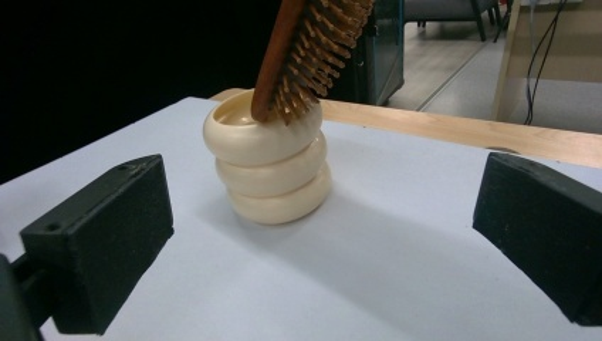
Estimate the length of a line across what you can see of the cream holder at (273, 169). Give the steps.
Physical size ≈ 9.4 cm
Edges: (216, 163), (325, 148)
Size in the image = √((325 − 216)² + (163 − 148)²) = 110 px
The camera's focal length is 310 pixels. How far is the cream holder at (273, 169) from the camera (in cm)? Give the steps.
Depth = focal length × physical size ÷ size in the image = 310 × 9.4 ÷ 110 = 26.5 cm
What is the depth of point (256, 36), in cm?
140.0
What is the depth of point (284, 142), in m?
0.234
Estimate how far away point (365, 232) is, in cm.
25.6
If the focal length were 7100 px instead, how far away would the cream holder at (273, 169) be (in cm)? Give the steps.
Depth = focal length × physical size ÷ size in the image = 7100 × 9.4 ÷ 110 = 606.7 cm
